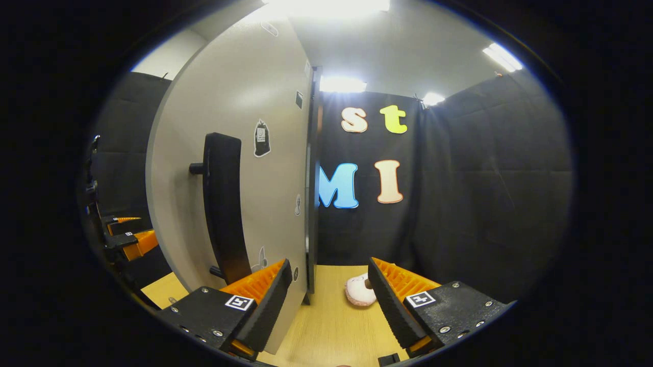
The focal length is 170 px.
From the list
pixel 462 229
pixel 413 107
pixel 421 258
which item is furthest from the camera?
pixel 413 107

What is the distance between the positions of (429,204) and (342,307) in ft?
2.713

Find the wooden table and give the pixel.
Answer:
[331, 325]

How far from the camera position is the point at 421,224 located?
90.5 centimetres

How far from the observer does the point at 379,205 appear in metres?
0.962

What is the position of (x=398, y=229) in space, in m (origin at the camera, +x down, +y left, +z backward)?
(0.301, -0.452, -0.937)

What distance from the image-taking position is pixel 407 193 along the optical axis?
0.967 meters

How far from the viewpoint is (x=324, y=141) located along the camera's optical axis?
1029 millimetres

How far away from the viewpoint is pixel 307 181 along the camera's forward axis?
383 mm

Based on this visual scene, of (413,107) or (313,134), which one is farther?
(413,107)

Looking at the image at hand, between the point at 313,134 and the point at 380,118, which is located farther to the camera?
the point at 380,118

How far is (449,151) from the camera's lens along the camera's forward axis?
30.83 inches

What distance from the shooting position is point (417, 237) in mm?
910

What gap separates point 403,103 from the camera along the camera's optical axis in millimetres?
1105

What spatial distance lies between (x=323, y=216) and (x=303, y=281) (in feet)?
1.948

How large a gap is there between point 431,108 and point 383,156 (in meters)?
0.635

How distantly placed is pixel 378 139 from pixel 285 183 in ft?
3.095

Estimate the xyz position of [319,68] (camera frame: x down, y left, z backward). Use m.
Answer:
(-0.398, 0.025, -0.357)
